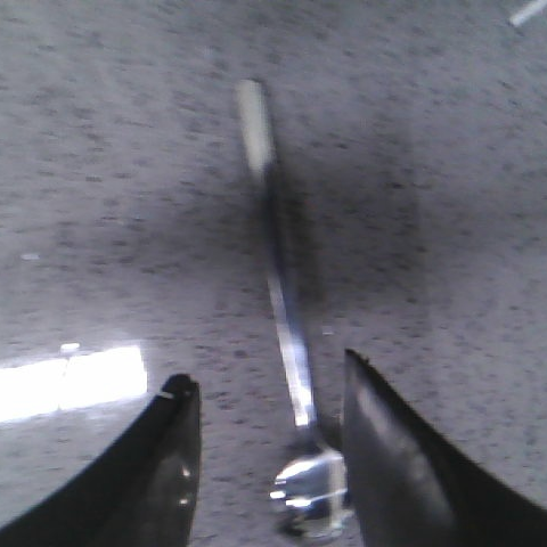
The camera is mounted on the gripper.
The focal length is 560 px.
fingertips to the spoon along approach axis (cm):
8.0
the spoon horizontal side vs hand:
right
